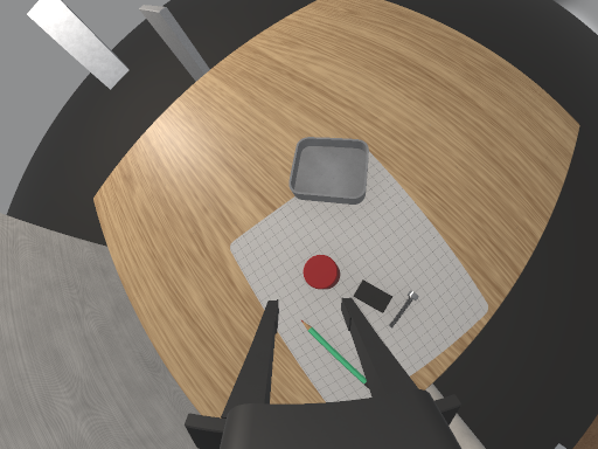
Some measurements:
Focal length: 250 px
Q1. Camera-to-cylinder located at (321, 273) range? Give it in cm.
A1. 29.3

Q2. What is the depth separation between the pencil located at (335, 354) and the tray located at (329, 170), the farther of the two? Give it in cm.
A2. 7.5

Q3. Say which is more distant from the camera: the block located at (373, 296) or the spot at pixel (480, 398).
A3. spot at pixel (480, 398)

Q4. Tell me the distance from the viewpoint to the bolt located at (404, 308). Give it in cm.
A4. 29.7

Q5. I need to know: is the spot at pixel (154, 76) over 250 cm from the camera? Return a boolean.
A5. false

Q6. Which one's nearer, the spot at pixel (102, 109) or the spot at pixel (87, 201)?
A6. spot at pixel (87, 201)

